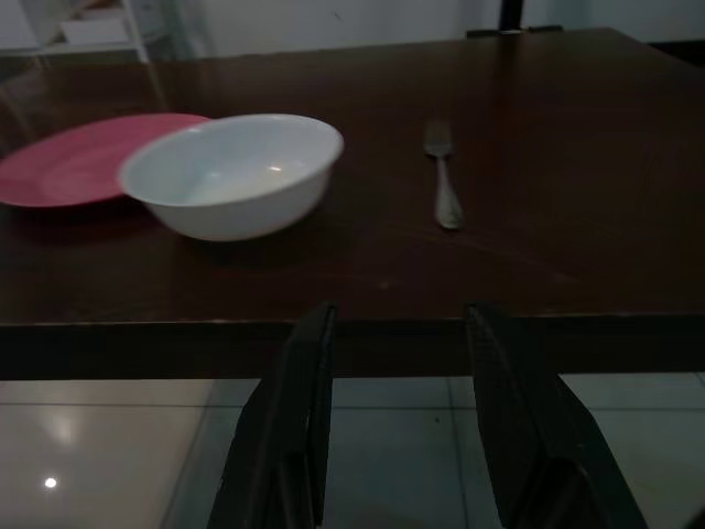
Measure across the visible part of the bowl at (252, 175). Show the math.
Real size ≈ 13.5 cm
Edge pixels: (126, 194), (334, 164)
Size in pixels = √((334 - 126)² + (194 - 164)²) = 210 px
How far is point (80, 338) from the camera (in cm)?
26.0
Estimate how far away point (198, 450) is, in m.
0.905
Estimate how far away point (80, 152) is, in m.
0.455
